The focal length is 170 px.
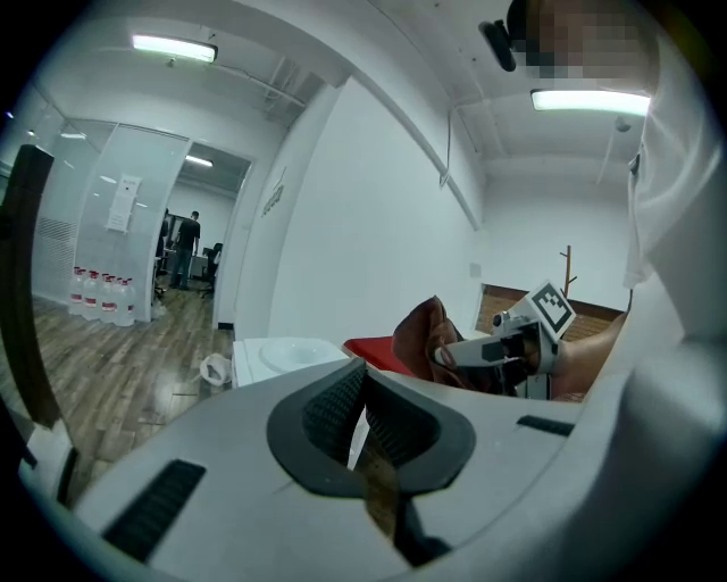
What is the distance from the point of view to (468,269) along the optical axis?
204.9 centimetres

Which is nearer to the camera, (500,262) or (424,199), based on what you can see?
(424,199)

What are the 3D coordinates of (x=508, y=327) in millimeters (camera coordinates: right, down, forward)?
(194, 56, 189)

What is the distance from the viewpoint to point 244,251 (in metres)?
1.99

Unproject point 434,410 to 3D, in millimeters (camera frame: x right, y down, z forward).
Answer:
(30, 52, 60)

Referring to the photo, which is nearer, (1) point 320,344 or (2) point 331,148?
(1) point 320,344

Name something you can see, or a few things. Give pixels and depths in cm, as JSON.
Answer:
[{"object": "cloth", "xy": [426, 337], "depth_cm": 20.3}]

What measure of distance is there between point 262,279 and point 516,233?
283.4 cm

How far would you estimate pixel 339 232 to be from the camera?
2.382 ft

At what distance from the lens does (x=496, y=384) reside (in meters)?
0.17

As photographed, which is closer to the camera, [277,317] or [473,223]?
[277,317]

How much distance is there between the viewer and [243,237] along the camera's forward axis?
1953 millimetres

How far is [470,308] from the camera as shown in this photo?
2118 mm

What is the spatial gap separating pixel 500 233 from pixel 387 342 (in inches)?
89.96

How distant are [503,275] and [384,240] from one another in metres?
2.03

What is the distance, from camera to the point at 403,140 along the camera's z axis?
893 millimetres

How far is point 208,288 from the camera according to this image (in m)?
3.05

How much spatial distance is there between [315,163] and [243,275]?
1.46m
